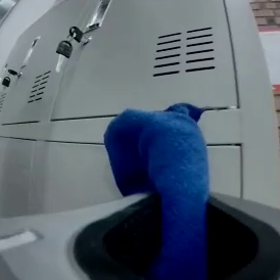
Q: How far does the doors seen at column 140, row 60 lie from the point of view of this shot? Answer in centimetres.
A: 17.0
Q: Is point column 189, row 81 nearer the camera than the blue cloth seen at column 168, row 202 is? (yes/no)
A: No
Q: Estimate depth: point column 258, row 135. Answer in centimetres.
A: 9.8
